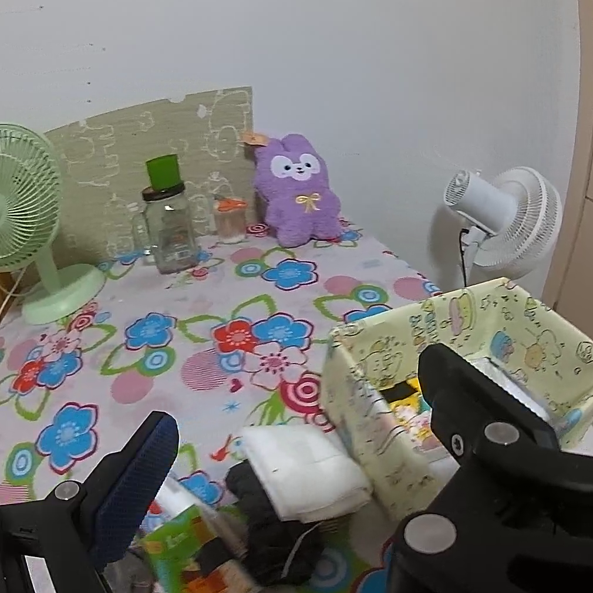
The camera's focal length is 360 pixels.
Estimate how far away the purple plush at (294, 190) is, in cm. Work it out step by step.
Actual size ≈ 11.8 cm
Edge pixels: (265, 199), (328, 180)
Apparent size = √((328 - 265)² + (199 - 180)²) = 66 px
Distance from the camera = focal length · actual size / apparent size = 360 · 11.8 / 66 = 64.4 cm
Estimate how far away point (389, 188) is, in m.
0.806
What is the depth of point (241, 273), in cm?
55.0
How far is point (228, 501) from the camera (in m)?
0.254
